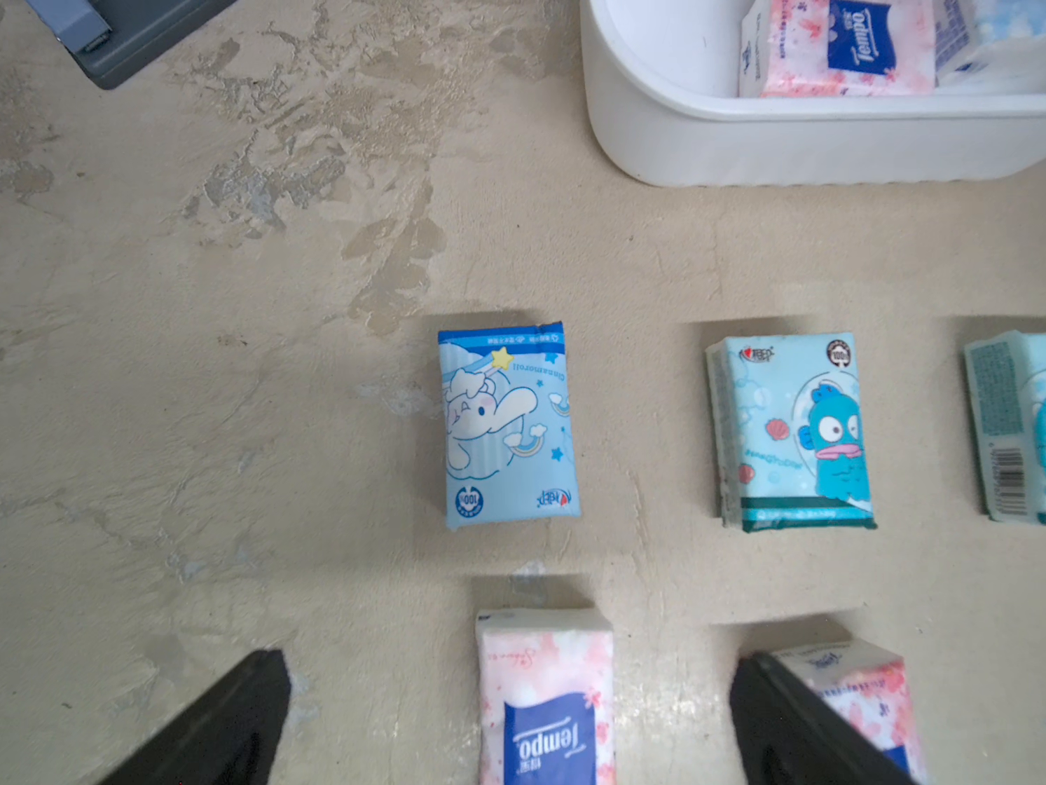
> Distance of the white storage box at pixel column 677, row 130 relative to the pale blue packet at pixel column 504, row 369? In inches, please. A rough figure will do. Answer in JSON.
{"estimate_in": 4}
> What's the pale blue packet at pixel column 504, row 369's width? In inches, please. A rough figure will do. Answer in JSON.
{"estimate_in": 2}
> What's your best estimate of how long the pale blue packet at pixel column 504, row 369 is? In inches, please. A rough figure will do. Answer in JSON.
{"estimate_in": 3}
> Compute the depth of the pale blue packet at pixel column 504, row 369 in camera coordinates. In inches, please. A rough figure will do. Answer in JSON.
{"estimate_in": 7}
